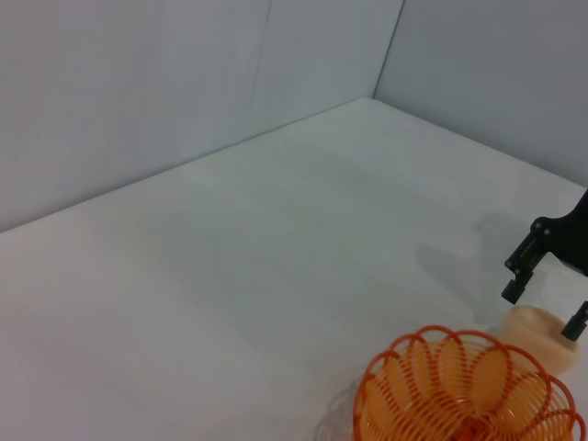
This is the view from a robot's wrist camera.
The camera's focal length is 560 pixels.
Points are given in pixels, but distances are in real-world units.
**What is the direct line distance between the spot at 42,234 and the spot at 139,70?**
17.4 cm.

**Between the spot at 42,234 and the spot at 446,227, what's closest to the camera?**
The spot at 42,234.

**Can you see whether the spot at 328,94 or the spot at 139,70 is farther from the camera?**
The spot at 328,94.

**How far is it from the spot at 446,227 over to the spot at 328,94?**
33.6 cm.

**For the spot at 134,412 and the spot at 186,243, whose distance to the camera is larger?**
The spot at 186,243.

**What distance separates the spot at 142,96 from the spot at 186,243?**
15.2 cm.

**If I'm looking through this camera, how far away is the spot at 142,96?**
54.7 cm.

